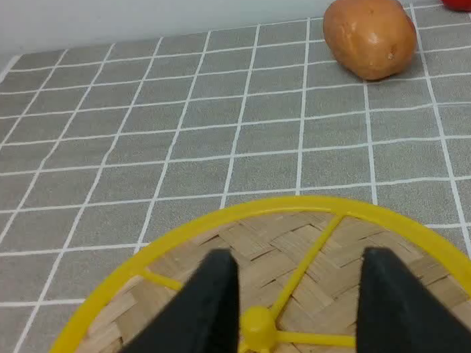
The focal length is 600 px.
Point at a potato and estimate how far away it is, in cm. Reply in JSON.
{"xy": [370, 33], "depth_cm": 42.3}
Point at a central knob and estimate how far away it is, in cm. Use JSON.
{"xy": [257, 319], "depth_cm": 25.3}
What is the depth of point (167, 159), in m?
0.418
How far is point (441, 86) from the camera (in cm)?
43.5
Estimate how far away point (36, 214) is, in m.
0.393
